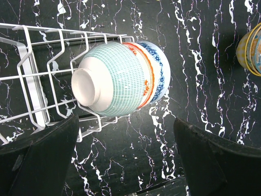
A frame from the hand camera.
From the image, the width of the nested bowls located at (x=122, y=77) is estimated at 4 inches.
From where the picture was taken, the table located at (x=195, y=48) is about 15 inches away.
From where the picture was taken, the dish rack located at (x=34, y=93) is about 12 inches away.
